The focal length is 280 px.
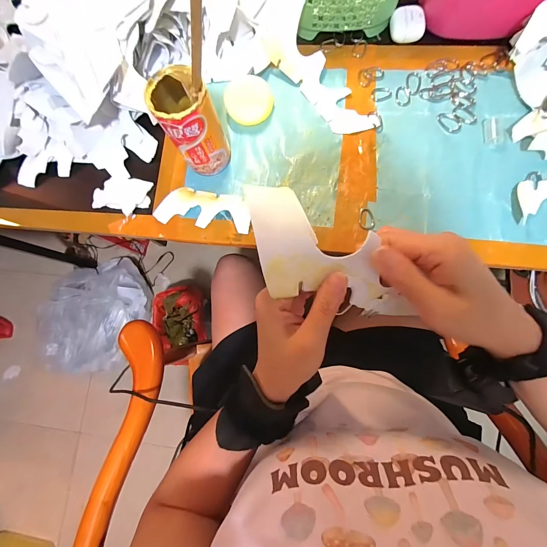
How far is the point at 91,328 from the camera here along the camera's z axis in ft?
3.347

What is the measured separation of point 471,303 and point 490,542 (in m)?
0.144

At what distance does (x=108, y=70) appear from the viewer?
0.349m

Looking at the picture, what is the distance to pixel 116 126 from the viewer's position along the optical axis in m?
0.417

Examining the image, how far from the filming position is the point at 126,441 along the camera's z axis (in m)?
0.402

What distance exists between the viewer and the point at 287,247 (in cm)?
20.7

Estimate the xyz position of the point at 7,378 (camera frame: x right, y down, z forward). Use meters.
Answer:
(-1.066, 0.423, 1.129)

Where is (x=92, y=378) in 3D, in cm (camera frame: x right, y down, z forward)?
(-72.1, 41.9, 112.3)

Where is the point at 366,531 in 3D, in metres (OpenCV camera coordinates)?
(0.061, 0.170, 0.186)

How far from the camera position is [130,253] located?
125.1cm

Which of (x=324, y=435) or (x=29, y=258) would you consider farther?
(x=29, y=258)

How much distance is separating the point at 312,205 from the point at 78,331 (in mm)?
1013

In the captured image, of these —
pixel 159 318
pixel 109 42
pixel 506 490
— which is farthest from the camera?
pixel 159 318

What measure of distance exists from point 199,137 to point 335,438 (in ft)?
1.128

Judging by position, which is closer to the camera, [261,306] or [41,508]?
[261,306]

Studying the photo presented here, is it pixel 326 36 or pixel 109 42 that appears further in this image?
pixel 326 36

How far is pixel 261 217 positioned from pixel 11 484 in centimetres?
160.2

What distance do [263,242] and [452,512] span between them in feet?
0.720

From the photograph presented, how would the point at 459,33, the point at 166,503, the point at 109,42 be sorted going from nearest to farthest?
the point at 166,503, the point at 109,42, the point at 459,33

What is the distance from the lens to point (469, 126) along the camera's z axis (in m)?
0.388

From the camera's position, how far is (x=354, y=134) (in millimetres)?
397

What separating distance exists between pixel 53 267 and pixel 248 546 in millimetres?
1473

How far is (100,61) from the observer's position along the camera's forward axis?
13.58 inches
